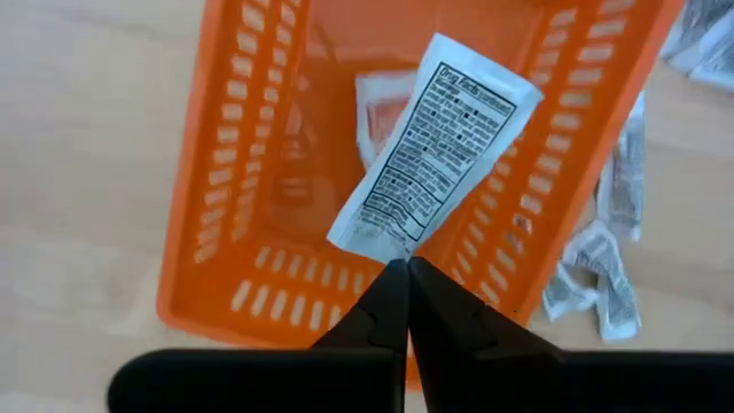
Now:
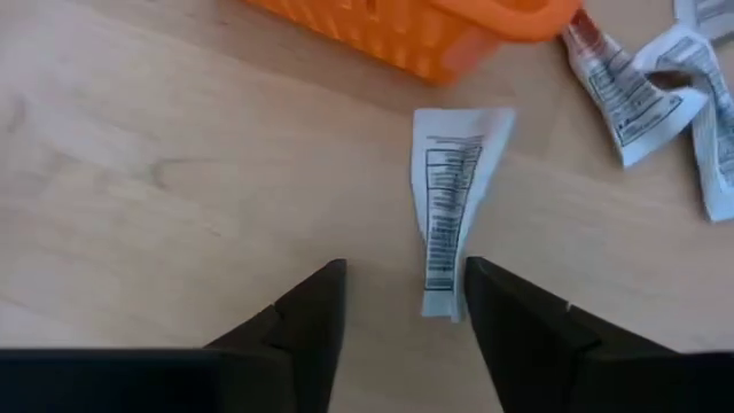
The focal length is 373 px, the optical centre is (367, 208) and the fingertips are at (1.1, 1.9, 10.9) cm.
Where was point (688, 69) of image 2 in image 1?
[596, 267]
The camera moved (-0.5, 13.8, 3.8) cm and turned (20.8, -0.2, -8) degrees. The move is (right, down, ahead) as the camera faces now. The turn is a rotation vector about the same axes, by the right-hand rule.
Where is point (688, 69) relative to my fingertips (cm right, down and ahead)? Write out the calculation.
Match in image 1: (596, 267)
Lens distortion: small
With the camera's turn undone = (596, 267) rotated by (-20.8, 0.2, 8) degrees = (612, 461)
Parallax in y = 461 − 69 = 392 px
Pixels from centre = 461 − 208 = 253 px
Depth = (focal length × move down − pixels from centre × move ahead) ÷ parallax = (373 × 13.8 − 253 × 3.8) ÷ 392 = (5147.4 − 961.4) ÷ 392 = 4186 ÷ 392 = 10.7 cm
Right of the camera = (x − centre x) × depth ÷ focal length = (688 − 367) × 10.7 ÷ 373 = 9.2 cm
Down from the camera = (y − centre y) × depth ÷ focal length = (69 − 208) × 10.7 ÷ 373 = -4.0 cm
From the fingertips = (right, down, depth) − fingertips = (9.2, -4.0, 10.7) − (1.1, 1.9, 10.9) = (8.1, -5.9, -0.2) cm
Between the fingers? no
